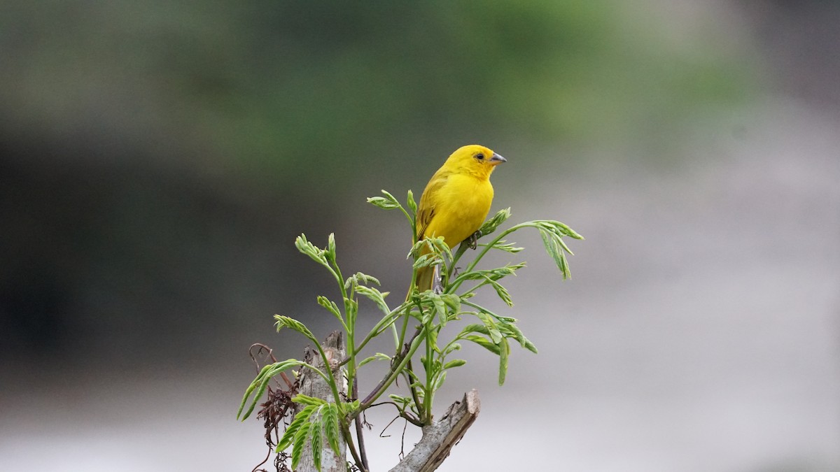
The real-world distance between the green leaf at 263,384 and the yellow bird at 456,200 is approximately 210 mm.
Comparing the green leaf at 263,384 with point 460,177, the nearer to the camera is the green leaf at 263,384.
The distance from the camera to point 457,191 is 874 mm.
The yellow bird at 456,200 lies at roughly 870 mm from the camera.
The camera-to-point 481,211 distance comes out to 880 mm.
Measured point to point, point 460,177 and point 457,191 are 19 mm apart.
